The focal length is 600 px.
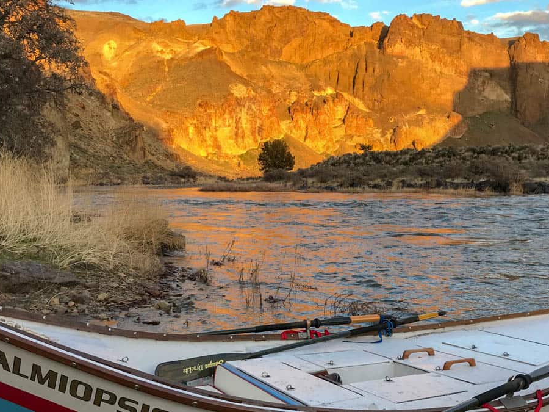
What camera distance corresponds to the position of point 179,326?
7944 mm

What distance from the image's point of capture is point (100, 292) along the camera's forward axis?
893cm

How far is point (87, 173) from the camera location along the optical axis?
6166 cm

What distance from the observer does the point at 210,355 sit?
4.85 m

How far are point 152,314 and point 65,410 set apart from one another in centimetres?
492

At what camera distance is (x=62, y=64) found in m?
16.9

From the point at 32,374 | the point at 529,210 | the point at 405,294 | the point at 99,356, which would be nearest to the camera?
the point at 32,374

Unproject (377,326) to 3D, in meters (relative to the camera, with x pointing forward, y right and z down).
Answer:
(5.63, 0.96, 1.12)

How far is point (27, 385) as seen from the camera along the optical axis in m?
3.45

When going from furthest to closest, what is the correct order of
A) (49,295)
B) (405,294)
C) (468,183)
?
(468,183), (405,294), (49,295)

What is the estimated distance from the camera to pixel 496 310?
30.6 feet

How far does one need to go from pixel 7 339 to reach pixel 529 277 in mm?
11032

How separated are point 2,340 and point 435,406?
8.57 feet

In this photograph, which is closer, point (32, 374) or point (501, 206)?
point (32, 374)

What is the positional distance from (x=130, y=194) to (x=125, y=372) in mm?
11449

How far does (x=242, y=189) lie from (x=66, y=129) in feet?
89.5

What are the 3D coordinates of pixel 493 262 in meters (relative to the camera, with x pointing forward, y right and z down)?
(14.03, 5.14, 1.31)

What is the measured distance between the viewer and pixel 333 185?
5239 cm

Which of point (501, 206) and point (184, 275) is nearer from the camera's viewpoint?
point (184, 275)

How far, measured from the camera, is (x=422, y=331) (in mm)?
5871

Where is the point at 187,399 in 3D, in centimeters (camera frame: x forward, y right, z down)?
(326, -47, 104)

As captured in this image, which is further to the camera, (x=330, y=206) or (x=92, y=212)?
(x=330, y=206)

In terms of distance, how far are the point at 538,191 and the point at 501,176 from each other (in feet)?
11.0
